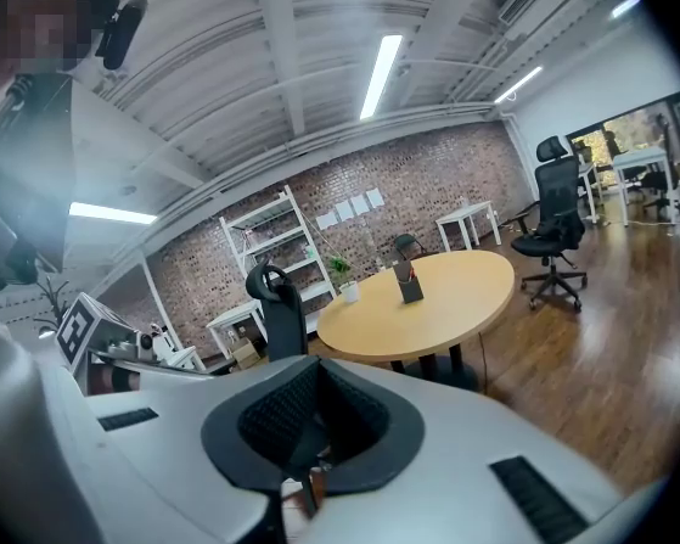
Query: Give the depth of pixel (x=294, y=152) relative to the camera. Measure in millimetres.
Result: Approximately 2288 mm.
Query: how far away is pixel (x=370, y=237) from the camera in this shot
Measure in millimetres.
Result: Approximately 2846 mm.
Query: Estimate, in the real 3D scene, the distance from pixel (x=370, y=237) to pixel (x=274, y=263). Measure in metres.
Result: Approximately 1.559 m.
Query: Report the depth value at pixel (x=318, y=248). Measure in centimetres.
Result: Approximately 278.0 cm.
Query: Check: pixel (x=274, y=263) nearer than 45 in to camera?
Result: No.
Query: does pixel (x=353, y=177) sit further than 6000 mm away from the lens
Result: No.
